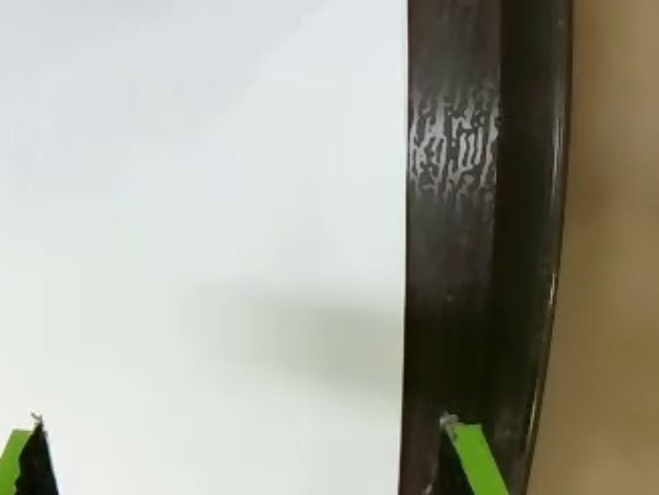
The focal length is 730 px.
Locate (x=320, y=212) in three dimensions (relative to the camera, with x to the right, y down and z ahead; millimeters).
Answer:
(-2, -9, 191)

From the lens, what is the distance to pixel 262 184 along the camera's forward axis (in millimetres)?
196

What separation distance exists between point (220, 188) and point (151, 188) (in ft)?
0.081

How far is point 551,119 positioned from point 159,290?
0.423 ft

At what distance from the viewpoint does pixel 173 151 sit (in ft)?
0.672

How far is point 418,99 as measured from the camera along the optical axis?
0.565ft

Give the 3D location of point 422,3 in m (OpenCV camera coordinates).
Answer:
(0.023, -0.058, 0.166)

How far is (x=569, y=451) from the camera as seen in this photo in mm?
185

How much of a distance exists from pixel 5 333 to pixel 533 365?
19.5 centimetres

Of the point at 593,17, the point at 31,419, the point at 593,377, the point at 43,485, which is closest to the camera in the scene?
the point at 43,485

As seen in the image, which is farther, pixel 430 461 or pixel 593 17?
pixel 430 461

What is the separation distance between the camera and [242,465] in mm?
222

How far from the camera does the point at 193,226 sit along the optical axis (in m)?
0.208

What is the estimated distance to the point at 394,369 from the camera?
19.3 centimetres

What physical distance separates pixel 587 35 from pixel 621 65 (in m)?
0.011

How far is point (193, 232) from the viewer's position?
0.209m

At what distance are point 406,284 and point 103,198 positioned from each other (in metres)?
0.100

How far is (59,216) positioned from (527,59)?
0.517ft

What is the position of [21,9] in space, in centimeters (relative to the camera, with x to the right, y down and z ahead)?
(-10.1, -7.9, 21.6)

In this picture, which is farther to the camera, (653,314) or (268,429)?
(268,429)

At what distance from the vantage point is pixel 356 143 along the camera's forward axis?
0.597ft

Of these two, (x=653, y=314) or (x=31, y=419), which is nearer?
(x=653, y=314)

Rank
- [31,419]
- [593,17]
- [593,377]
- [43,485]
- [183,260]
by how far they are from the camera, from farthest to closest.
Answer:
[31,419], [183,260], [593,377], [593,17], [43,485]
